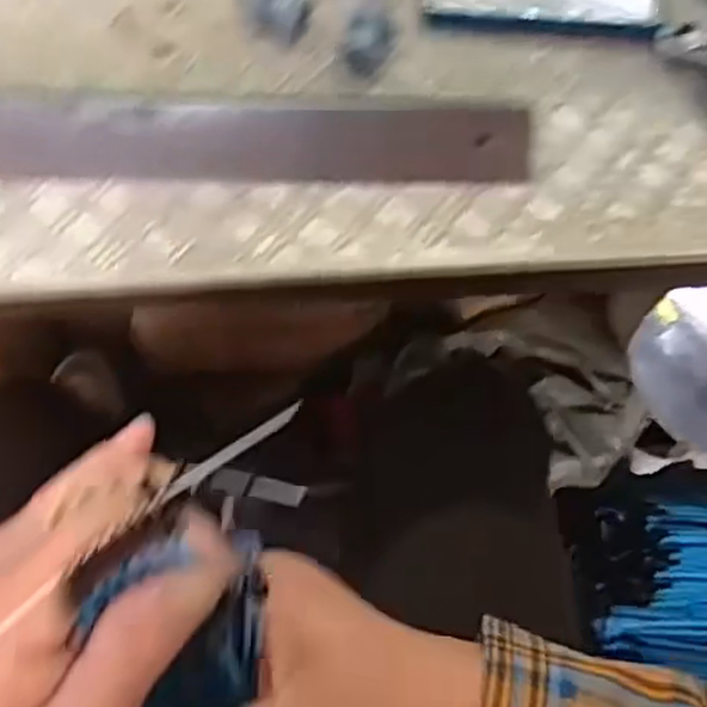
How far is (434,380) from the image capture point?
0.544 metres

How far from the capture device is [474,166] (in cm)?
36.8

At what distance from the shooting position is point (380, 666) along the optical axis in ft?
0.928

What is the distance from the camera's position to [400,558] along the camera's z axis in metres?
0.545

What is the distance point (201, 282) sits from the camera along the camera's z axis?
0.348 metres

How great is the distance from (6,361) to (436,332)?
1.720 feet

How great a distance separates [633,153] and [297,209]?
169mm

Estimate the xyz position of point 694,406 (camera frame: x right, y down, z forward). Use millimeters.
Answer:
(429, 64, 1015)

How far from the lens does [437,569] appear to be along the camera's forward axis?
1.772ft

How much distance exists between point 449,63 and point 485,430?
0.251m

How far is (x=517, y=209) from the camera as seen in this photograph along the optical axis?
0.369m

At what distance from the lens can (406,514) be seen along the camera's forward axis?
0.548 metres

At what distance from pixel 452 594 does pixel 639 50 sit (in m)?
0.352

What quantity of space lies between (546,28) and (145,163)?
0.222 meters

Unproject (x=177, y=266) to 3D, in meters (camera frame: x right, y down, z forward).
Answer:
(-0.079, -0.039, 0.346)

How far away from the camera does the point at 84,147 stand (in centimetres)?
35.3

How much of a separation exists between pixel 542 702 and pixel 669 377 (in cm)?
76.8

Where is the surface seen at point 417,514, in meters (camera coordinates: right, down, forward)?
(0.043, 0.108, 0.547)
